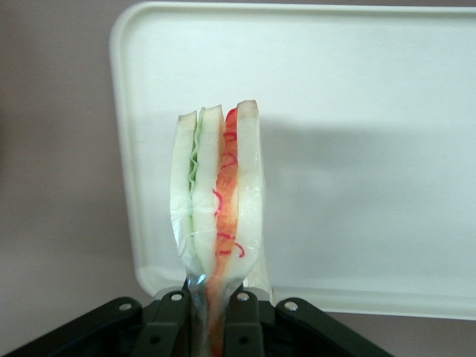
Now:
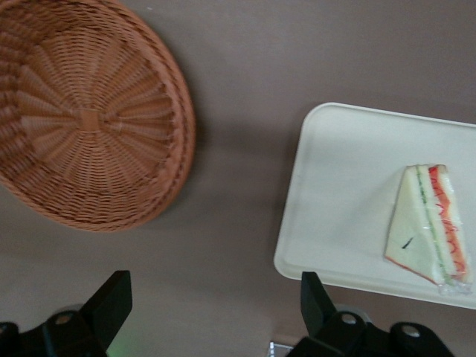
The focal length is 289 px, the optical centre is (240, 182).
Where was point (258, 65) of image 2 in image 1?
out of view
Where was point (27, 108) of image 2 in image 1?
out of view
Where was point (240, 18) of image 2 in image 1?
out of view
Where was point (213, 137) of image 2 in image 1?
out of view
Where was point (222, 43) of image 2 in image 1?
out of view
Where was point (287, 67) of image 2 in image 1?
out of view
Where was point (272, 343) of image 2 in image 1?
out of view
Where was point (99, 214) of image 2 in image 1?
out of view
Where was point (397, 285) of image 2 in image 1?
[334, 295]
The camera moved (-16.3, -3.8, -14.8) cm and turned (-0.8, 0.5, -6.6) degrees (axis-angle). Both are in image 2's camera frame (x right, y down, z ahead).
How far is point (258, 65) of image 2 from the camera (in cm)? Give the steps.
Same point in image 1: out of view, so can't triangulate
Depth ~ 35.2 cm
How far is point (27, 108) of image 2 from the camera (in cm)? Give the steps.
Same point in image 1: out of view, so can't triangulate
Depth ~ 38.9 cm
